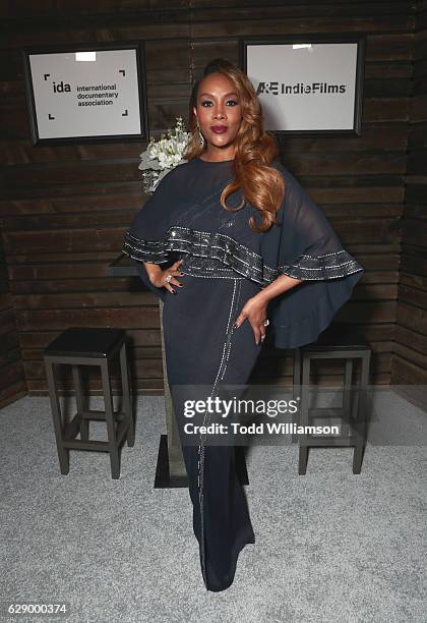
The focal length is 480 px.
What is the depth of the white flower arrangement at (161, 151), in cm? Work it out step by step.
Endpoints: (142, 179), (190, 133)
Actual span: about 29.1 cm
Span in pixels = sqrt((190 - 142)^2 + (179 - 133)^2) = 66 px
Distance from the camera = focal length * actual span / span in pixels = 480 * 29.1 / 66 = 211.6 cm
